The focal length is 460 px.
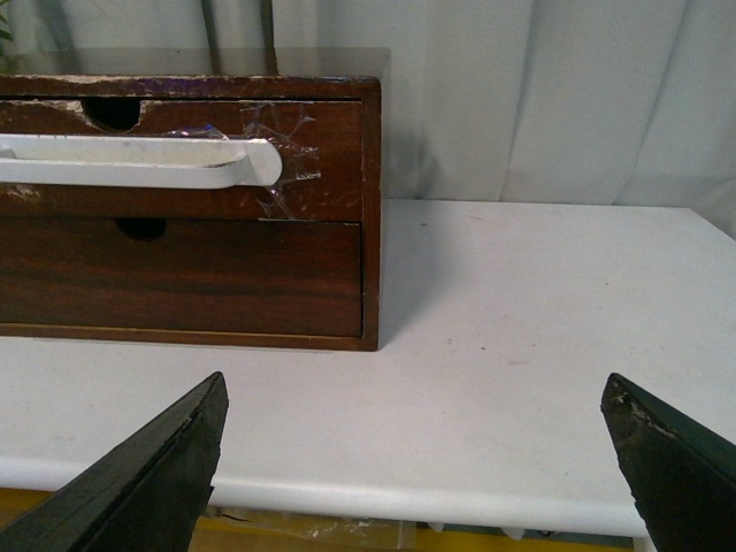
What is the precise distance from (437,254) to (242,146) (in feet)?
0.980

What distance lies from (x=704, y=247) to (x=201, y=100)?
580 millimetres

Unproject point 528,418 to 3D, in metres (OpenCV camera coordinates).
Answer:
(0.115, 0.098, 0.327)

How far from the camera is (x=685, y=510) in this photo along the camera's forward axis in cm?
7.7

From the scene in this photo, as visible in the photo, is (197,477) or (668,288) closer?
(197,477)

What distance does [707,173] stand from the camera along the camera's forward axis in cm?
61.7

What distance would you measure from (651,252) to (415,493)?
0.440m

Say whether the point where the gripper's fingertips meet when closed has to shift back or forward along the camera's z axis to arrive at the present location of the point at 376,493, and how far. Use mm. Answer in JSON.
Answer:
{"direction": "forward", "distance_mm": 177}

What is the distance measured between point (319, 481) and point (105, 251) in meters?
0.237

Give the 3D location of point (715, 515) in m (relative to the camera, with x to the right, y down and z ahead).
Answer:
(0.055, 0.037, 0.072)

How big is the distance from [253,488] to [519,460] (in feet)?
0.558

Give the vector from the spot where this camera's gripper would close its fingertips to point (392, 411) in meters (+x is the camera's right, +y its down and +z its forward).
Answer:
(0.010, 0.072, 0.232)

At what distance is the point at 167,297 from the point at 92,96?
15.5 centimetres

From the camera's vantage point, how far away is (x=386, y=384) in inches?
13.97

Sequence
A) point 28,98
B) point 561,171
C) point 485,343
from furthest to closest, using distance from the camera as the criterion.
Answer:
1. point 561,171
2. point 485,343
3. point 28,98

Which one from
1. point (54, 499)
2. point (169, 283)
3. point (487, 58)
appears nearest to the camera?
point (54, 499)

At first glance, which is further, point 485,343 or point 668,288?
point 668,288

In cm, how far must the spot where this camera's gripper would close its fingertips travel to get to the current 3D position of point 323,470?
21.6

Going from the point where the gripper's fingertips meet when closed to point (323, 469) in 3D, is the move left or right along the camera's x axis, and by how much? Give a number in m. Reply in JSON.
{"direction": "left", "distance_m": 0.036}

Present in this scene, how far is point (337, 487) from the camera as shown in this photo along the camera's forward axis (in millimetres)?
280

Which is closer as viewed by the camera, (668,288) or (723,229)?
(668,288)

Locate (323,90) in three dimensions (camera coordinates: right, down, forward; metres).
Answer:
(-0.027, -0.117, 0.279)

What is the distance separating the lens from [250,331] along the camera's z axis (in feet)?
1.259

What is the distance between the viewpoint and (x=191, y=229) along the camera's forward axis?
33.5 centimetres

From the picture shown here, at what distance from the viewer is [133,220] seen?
342 mm

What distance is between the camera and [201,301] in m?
0.370

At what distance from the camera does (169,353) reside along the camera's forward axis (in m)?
0.386
